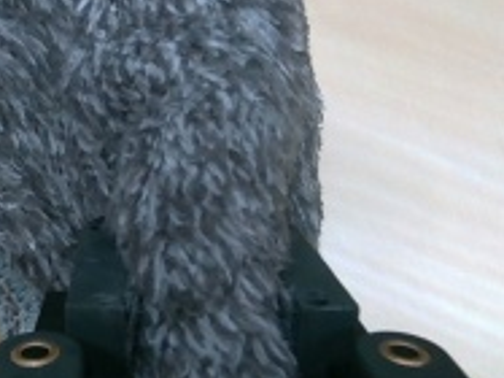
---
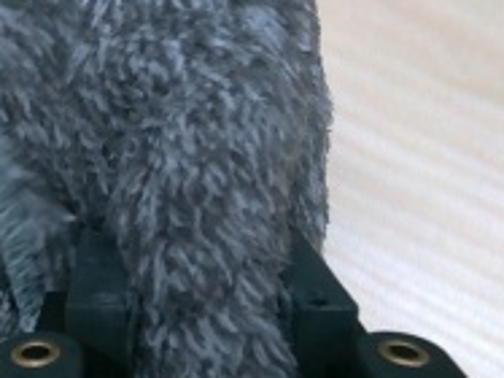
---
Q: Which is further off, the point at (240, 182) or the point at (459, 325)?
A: The point at (459, 325).
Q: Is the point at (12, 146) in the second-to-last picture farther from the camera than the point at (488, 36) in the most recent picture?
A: Nope.
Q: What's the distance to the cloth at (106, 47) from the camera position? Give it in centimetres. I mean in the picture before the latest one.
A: Roughly 10.3 cm.
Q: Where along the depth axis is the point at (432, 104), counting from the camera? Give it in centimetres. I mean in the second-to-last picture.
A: Roughly 28.1 cm.
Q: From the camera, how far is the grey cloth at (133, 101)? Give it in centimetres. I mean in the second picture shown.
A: Roughly 9.1 cm.
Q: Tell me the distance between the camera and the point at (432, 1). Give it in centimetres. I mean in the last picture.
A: Roughly 30.5 cm.
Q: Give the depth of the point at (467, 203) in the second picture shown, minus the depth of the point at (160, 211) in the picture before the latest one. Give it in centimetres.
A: 17.0 cm.
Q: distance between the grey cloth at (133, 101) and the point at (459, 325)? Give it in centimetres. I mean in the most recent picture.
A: Roughly 17.3 cm.
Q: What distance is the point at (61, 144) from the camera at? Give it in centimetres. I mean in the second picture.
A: Roughly 9.4 cm.
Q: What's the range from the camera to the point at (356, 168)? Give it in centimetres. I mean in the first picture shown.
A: Roughly 25.8 cm.
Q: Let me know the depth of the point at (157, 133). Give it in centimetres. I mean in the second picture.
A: Roughly 8.6 cm.
